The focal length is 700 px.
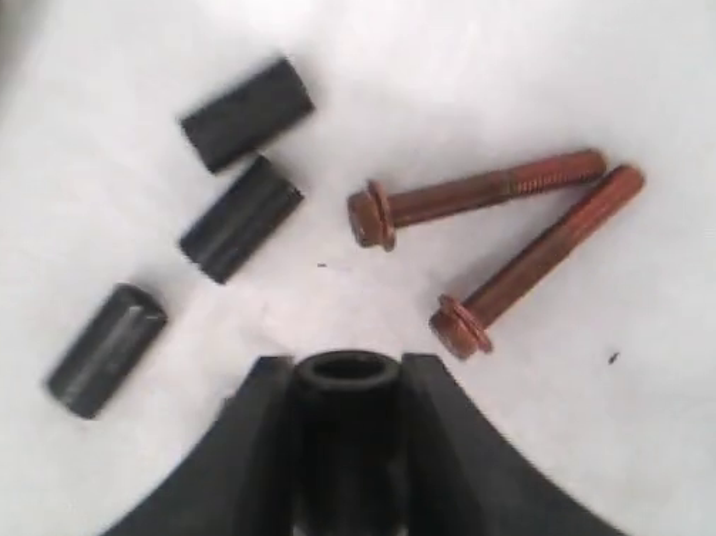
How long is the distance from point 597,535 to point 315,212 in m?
0.141

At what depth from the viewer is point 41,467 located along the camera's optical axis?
202 mm

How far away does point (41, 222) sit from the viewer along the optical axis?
193 millimetres

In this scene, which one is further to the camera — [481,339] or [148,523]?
[481,339]

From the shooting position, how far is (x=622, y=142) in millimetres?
205

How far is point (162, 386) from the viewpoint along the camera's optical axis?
202 millimetres

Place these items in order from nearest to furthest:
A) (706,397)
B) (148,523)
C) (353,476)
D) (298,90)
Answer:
(148,523) < (353,476) < (298,90) < (706,397)

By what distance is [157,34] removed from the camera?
0.188 metres

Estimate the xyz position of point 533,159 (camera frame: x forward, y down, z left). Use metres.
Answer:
(0.204, -0.031, -0.051)

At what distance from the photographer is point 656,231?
0.690ft

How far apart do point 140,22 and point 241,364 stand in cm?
10.0

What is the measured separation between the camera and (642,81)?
0.203 metres

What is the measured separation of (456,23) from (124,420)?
14.6 centimetres

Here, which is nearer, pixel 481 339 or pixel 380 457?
pixel 380 457

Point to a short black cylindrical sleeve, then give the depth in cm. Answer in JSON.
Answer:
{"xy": [343, 459], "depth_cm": 10.5}

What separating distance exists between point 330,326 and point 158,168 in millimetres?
66

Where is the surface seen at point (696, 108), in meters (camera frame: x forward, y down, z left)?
(0.206, -0.047, -0.099)

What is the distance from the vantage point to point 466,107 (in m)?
0.199
